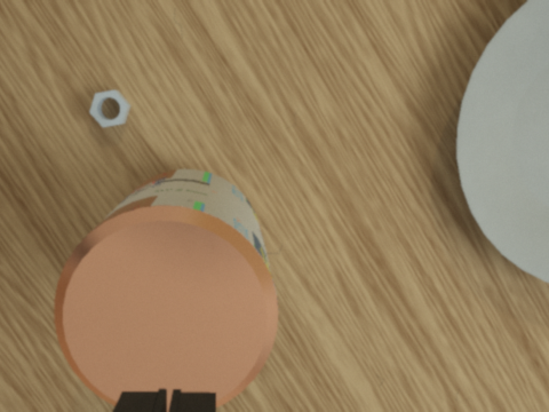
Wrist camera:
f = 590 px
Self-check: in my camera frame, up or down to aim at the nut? Up.
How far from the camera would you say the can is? 188 millimetres.
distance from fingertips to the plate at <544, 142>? 257 millimetres.
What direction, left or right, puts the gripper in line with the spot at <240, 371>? Right.
